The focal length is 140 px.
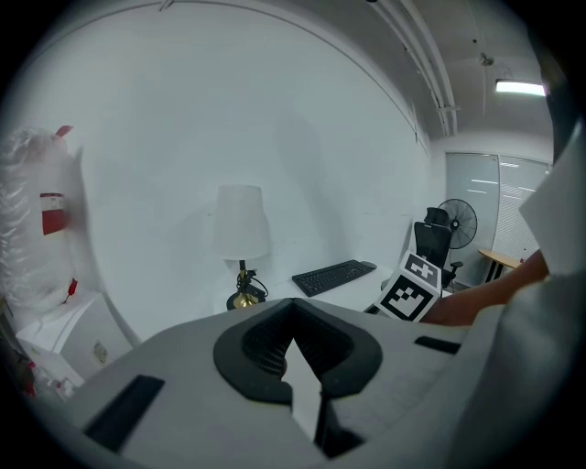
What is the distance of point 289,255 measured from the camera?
0.574m

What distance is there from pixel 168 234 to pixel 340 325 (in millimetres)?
490

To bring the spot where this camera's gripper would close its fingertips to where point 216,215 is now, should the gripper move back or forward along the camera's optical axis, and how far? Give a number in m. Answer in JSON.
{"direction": "forward", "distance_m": 0.199}

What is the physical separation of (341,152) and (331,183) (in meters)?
0.182

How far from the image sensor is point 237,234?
30.4 centimetres

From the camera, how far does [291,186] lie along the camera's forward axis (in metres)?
0.517

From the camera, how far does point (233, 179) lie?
0.410 metres

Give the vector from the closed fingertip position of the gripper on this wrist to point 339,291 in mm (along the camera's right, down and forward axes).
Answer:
(189, 192, 423)

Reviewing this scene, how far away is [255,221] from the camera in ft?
1.083

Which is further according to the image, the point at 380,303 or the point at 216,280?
the point at 216,280

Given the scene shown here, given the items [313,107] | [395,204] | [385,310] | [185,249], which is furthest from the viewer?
[395,204]

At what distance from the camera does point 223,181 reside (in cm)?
39.8

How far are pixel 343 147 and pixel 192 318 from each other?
101.4 centimetres

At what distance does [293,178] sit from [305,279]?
427 millimetres

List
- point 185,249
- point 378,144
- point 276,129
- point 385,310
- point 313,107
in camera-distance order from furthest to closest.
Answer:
1. point 378,144
2. point 313,107
3. point 276,129
4. point 185,249
5. point 385,310

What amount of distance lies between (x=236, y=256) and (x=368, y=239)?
0.857 meters

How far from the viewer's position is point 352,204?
0.716 meters

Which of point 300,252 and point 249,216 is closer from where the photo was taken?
point 249,216

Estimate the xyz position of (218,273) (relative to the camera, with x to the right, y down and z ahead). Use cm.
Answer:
(-25.7, 14.2, 43.9)

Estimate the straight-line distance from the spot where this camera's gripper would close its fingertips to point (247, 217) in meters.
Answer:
0.250

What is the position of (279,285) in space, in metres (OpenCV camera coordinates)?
(-0.052, 0.224, 0.565)

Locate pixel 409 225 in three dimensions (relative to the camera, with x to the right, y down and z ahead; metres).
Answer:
(1.381, -0.084, 1.332)

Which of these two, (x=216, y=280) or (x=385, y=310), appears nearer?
(x=385, y=310)

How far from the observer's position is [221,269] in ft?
1.450

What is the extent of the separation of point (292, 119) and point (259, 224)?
1.492 feet

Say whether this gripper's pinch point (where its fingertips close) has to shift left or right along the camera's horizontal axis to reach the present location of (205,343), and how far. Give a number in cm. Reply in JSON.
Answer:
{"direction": "left", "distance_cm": 4.9}

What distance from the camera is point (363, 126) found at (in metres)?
0.665
